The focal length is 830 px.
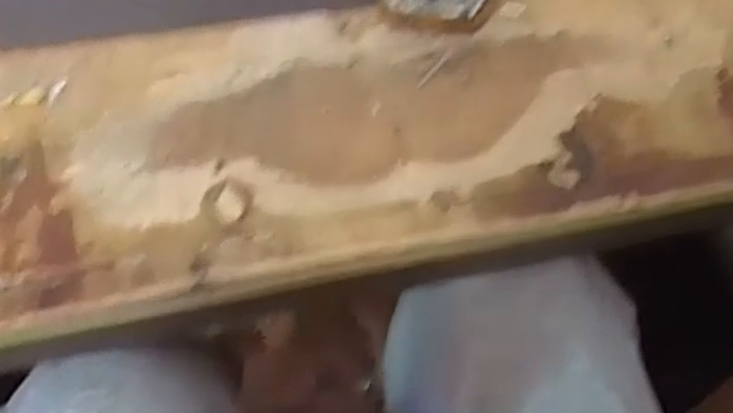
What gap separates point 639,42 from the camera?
0.452 metres

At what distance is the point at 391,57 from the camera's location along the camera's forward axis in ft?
1.464

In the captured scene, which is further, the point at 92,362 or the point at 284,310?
the point at 284,310

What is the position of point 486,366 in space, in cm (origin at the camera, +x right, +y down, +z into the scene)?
(6.1, 8.1, 43.0)

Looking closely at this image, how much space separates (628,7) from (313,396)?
724 mm

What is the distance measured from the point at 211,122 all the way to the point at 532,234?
17.1cm

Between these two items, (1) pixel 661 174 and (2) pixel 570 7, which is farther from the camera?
(2) pixel 570 7

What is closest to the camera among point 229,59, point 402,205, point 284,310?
point 402,205

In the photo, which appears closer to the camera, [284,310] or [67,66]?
[67,66]

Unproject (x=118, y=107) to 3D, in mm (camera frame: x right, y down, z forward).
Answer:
(-129, -51, 430)

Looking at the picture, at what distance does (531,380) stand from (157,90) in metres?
0.243

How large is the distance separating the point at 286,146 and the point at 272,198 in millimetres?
31

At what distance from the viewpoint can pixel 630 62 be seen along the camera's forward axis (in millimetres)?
446

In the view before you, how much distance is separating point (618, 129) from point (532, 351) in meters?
0.121

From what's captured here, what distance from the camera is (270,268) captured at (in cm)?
39.5

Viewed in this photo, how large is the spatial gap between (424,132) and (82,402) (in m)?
0.213

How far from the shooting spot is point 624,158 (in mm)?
414

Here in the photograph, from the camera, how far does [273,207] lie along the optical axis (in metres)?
0.405

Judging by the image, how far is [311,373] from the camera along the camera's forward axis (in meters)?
1.063

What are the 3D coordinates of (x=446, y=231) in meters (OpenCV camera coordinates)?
(0.038, 0.011, 0.397)

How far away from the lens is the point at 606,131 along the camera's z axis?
42.2 centimetres

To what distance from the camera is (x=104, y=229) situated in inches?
15.75

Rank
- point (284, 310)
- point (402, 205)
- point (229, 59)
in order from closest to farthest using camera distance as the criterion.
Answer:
point (402, 205)
point (229, 59)
point (284, 310)
